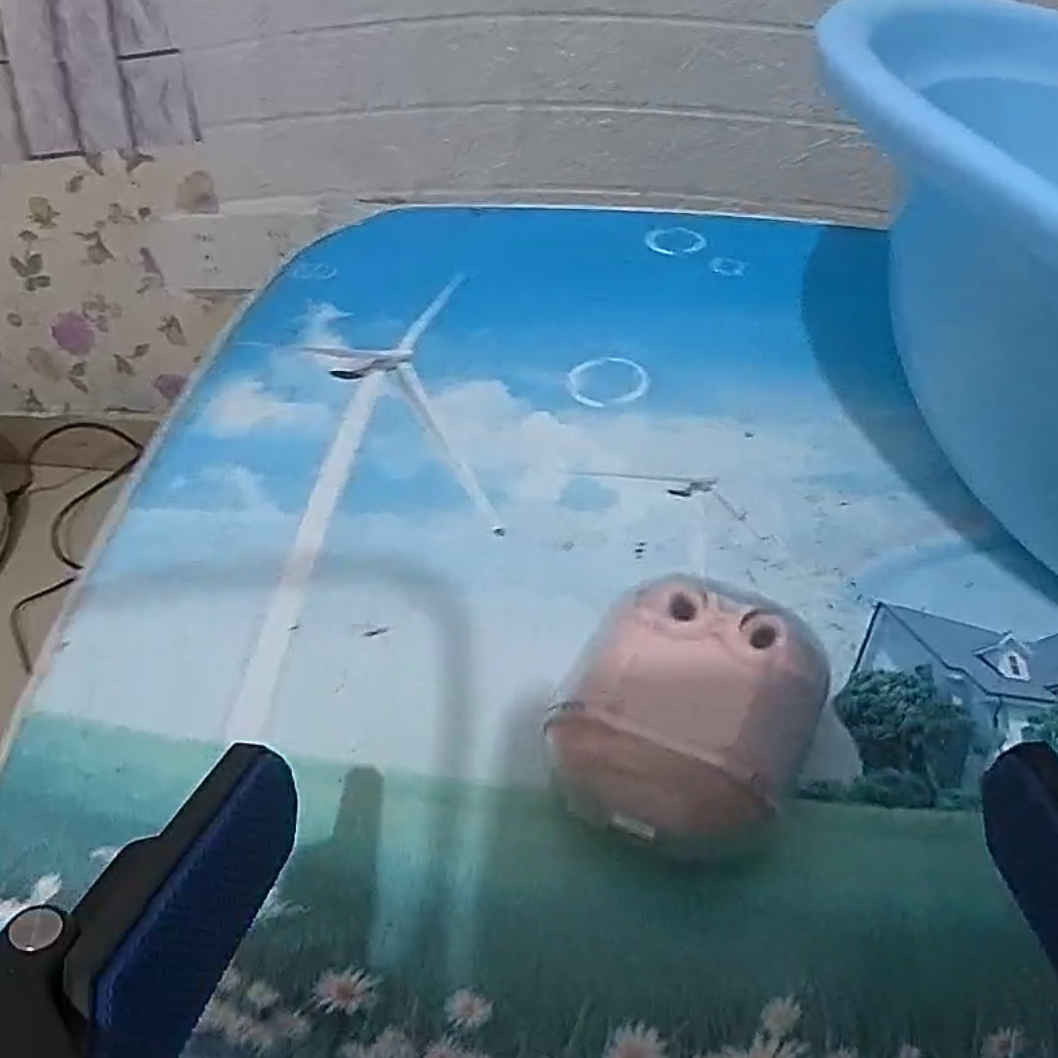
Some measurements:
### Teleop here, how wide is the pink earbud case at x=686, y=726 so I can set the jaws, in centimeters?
4.0 cm

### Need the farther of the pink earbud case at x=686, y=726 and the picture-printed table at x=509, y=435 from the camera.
the picture-printed table

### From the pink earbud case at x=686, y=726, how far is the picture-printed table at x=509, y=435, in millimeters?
104 mm

